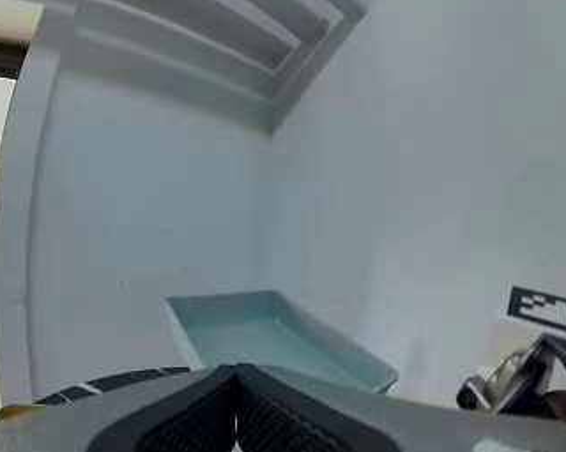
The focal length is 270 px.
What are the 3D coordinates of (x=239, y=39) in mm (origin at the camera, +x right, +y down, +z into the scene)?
(-181, -897, 1123)

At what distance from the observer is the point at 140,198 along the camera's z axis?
2.823ft

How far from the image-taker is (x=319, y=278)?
3.366ft

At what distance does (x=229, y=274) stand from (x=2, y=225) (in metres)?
0.864

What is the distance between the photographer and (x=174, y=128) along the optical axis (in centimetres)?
94.3

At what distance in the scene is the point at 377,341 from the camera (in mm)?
829

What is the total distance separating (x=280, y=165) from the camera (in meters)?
1.238

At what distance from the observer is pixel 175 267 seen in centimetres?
96.0

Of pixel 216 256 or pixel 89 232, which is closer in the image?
pixel 89 232

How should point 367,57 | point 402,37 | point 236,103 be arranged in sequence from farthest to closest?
point 236,103 > point 367,57 > point 402,37

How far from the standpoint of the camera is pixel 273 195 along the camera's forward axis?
125.4cm

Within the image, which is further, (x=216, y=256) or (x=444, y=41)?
(x=216, y=256)

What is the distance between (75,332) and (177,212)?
57.5 centimetres

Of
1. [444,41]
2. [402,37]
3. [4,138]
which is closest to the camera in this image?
[4,138]

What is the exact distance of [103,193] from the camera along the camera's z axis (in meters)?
0.769

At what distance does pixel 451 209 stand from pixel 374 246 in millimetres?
270

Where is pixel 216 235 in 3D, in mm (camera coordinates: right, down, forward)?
(-276, 40, 1088)

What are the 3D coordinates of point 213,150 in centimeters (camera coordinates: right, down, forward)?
(-28.6, -31.8, 106.7)

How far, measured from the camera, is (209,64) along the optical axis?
103.9 cm

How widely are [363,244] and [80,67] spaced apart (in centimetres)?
116.0

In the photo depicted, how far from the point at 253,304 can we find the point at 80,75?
96.8 centimetres

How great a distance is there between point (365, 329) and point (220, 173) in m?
0.822

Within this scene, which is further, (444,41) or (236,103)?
(236,103)
